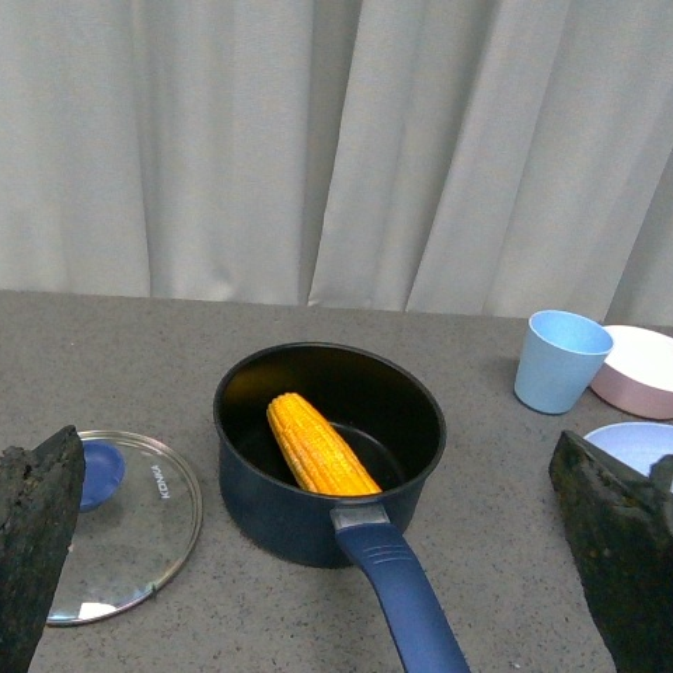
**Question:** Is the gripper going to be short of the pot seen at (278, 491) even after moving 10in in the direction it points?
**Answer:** no

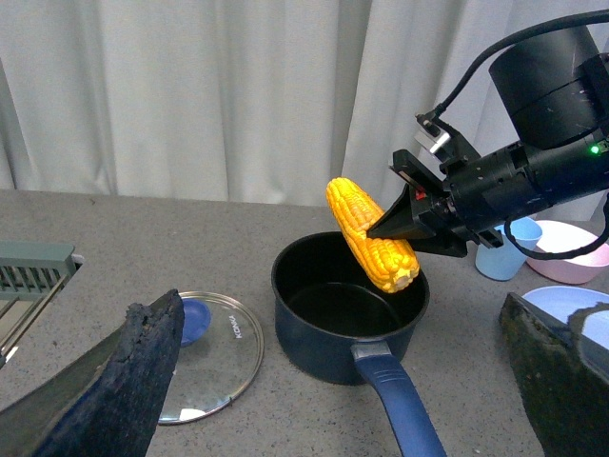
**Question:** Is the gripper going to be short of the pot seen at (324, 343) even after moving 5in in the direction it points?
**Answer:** yes

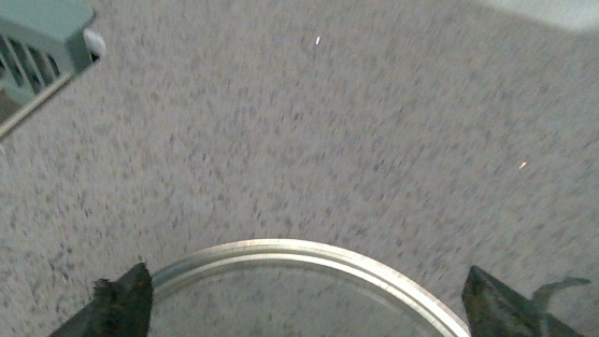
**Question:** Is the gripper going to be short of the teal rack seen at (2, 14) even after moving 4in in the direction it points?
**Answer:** yes

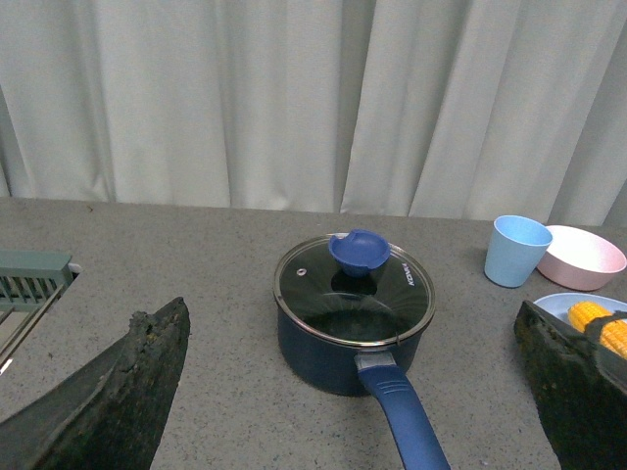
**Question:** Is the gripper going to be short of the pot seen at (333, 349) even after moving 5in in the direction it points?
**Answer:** yes

